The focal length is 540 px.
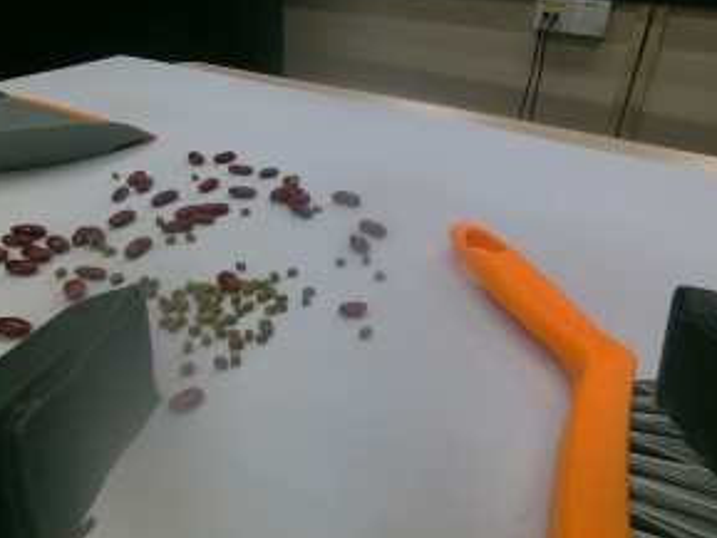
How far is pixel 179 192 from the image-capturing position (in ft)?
1.06

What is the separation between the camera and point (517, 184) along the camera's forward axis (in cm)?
34.0

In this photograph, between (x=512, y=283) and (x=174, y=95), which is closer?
(x=512, y=283)

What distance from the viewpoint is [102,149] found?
1.214 ft

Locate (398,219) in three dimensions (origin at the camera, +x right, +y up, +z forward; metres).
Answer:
(0.022, 0.027, 0.298)

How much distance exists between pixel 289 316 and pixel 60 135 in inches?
9.10

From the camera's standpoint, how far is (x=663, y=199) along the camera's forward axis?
0.32 meters

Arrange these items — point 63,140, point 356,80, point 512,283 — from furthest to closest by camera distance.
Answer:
point 356,80
point 63,140
point 512,283

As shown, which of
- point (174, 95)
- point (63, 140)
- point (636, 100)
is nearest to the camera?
point (63, 140)

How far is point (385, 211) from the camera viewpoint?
1.003ft

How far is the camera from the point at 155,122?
43.3cm

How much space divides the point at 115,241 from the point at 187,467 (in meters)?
0.15

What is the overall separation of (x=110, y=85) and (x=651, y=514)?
55.8cm

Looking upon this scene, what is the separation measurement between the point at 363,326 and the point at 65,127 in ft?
0.84

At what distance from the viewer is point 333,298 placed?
0.767 feet

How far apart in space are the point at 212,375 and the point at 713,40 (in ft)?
4.68

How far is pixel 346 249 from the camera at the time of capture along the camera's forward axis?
0.27 metres

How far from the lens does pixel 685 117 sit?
50.86 inches

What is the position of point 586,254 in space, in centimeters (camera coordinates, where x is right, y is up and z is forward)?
(11.4, 0.7, 27.0)

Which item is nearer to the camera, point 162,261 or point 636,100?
point 162,261

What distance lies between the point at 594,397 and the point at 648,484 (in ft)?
0.09

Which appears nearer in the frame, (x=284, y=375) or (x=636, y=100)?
(x=284, y=375)

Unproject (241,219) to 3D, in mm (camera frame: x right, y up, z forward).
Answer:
(-64, 27, 295)
